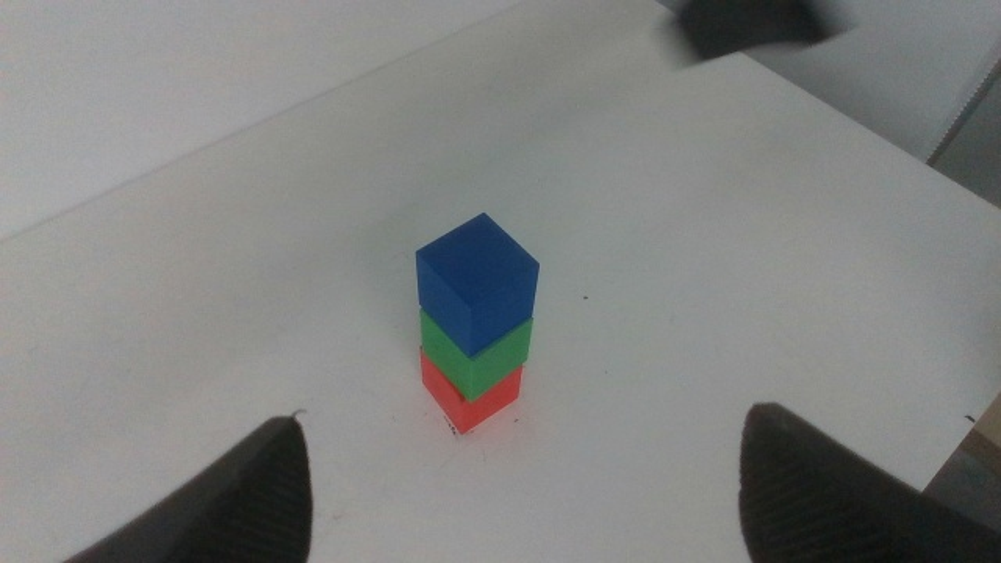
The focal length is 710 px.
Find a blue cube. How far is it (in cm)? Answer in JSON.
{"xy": [477, 271], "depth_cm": 38.8}
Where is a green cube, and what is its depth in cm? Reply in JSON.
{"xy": [474, 374], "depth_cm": 42.8}
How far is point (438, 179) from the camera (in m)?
0.64
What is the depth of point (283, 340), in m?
0.53
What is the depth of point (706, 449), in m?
0.49
